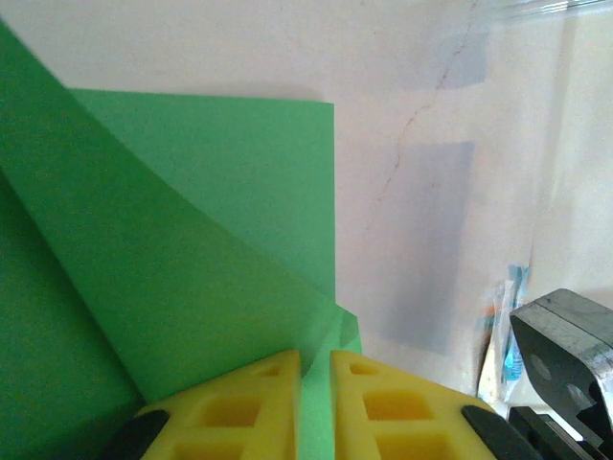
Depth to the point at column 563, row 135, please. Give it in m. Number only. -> 0.621
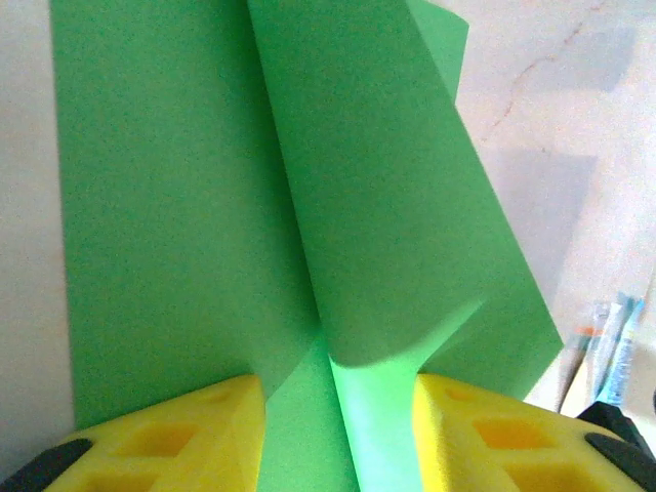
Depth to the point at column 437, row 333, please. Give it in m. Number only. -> 0.090
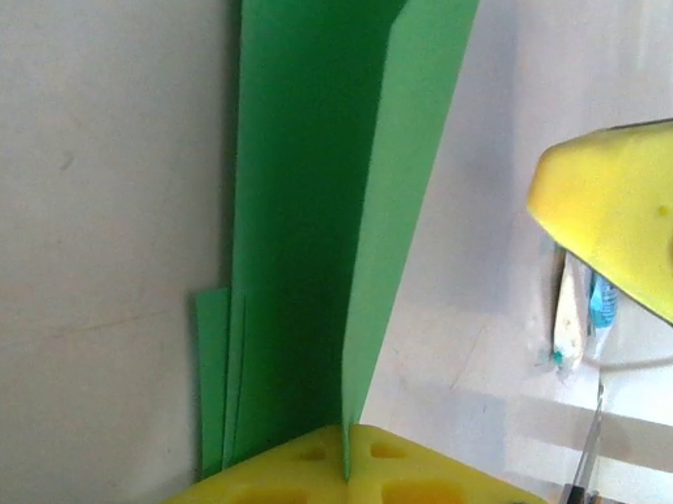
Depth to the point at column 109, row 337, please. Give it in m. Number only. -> 0.063
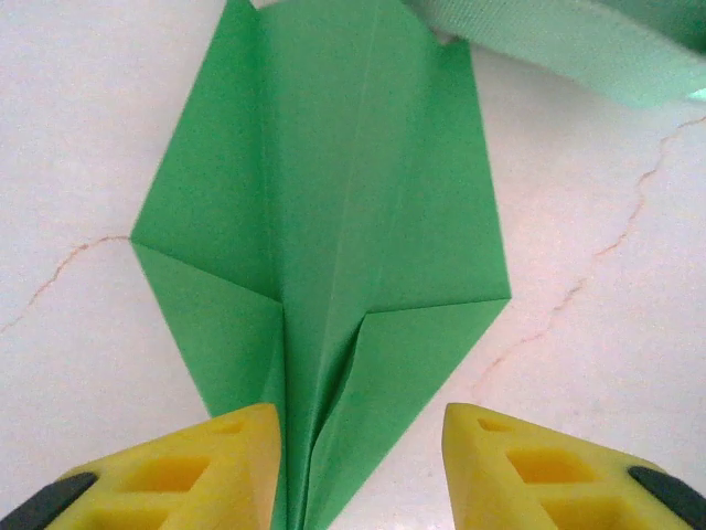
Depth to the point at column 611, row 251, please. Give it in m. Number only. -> 0.179
